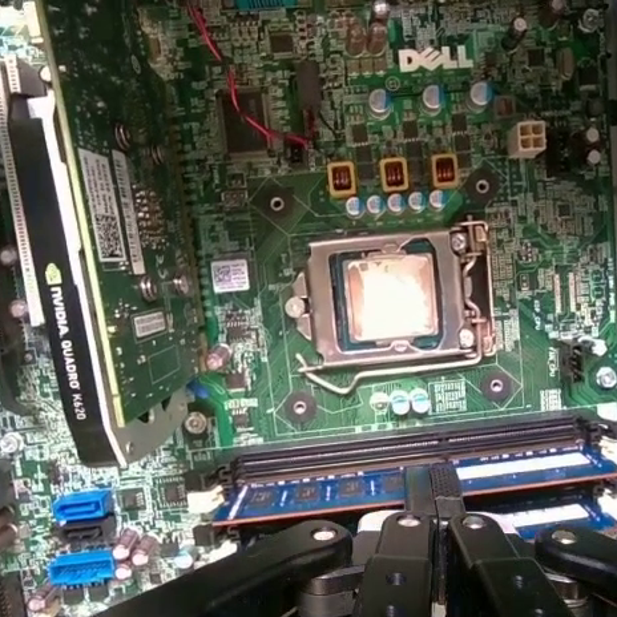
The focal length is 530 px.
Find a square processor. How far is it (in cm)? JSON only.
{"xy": [390, 289], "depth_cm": 19.0}
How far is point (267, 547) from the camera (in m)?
0.103
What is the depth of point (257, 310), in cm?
19.3
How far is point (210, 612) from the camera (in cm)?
8.2
